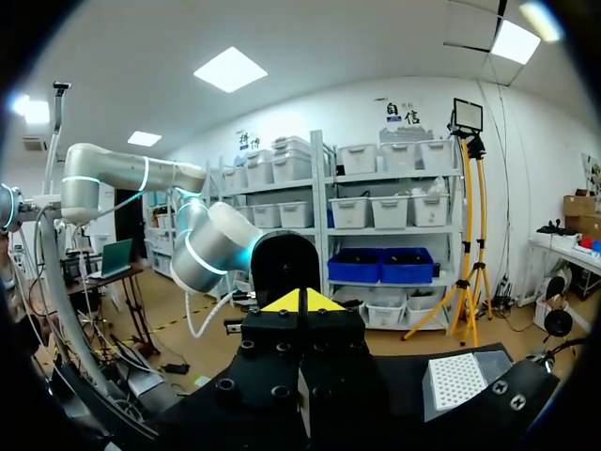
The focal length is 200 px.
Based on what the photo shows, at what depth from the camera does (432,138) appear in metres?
1.604

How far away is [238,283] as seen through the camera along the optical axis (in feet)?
6.948

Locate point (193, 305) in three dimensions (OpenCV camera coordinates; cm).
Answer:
(-141.4, 110.6, 207.4)

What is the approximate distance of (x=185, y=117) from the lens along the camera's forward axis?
2.390 meters

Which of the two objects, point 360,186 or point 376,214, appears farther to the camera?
point 360,186

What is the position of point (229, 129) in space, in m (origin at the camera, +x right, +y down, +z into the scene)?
(-1.182, -1.420, 2.744)

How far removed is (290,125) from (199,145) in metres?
1.922

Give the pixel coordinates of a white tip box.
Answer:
(457, 381)

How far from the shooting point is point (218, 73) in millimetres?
1523

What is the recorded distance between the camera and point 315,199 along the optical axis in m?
1.628

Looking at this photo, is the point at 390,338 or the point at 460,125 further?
the point at 390,338

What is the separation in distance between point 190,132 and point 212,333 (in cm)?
323.2

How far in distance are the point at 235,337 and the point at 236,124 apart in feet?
9.321

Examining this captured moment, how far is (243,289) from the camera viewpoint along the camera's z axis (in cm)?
210.3

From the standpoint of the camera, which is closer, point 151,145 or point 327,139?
point 327,139

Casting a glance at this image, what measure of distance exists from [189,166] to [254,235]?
1.401 feet

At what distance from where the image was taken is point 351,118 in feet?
6.458

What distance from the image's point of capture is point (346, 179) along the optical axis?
150.0 centimetres
